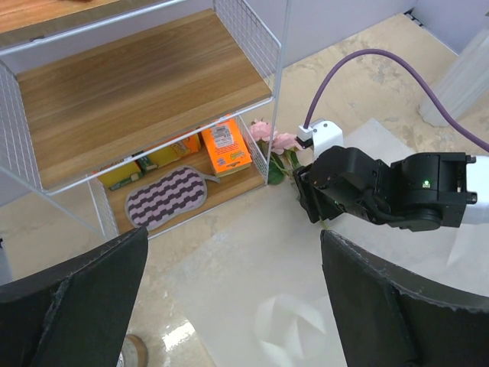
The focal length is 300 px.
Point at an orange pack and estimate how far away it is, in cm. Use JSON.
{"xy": [230, 156], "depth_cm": 56.0}
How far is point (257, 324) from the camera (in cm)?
49.4
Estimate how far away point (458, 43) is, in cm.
79.6
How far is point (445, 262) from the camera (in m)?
0.538
